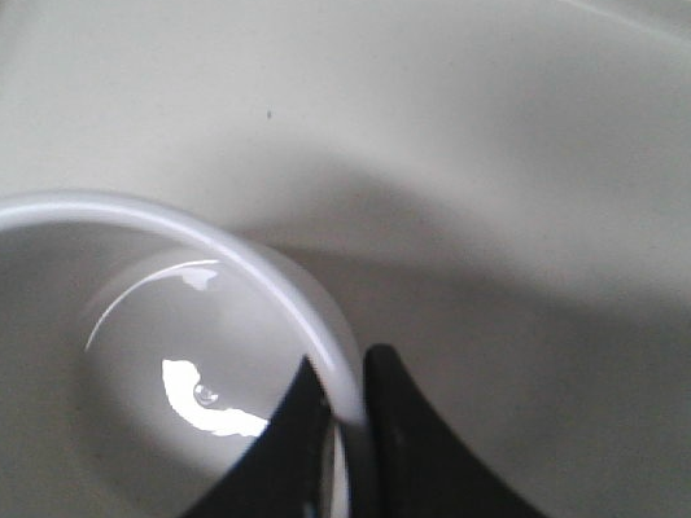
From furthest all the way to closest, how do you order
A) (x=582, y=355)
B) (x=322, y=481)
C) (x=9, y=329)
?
1. (x=582, y=355)
2. (x=9, y=329)
3. (x=322, y=481)

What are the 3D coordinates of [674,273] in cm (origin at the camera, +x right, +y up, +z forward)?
(8.8, -0.4, 17.3)

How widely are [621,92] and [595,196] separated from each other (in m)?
0.03

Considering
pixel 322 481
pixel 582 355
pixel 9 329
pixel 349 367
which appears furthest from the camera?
pixel 582 355

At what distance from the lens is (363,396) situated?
9.7 cm

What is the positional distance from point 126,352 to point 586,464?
0.13 m

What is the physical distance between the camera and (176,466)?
171 mm

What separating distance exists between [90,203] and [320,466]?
5.5 cm

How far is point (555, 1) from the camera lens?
0.18 m

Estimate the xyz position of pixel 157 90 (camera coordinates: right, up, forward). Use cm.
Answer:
(-5.7, 5.1, 19.1)

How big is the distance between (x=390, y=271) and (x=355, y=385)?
0.09m

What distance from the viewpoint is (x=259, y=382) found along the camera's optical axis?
6.80 inches

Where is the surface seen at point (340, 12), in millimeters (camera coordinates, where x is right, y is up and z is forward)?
(-2, 73, 186)

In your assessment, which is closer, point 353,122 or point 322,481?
point 322,481

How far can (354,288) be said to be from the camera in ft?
0.60

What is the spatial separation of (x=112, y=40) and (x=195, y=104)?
34 millimetres

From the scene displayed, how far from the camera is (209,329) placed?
0.17m

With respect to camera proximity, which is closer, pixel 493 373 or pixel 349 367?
pixel 349 367

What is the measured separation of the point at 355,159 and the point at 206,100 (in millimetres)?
49

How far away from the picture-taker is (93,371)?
170mm

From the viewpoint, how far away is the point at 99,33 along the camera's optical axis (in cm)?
19.4

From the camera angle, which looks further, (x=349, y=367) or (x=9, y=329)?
(x=9, y=329)

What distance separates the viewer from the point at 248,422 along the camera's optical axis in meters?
0.17
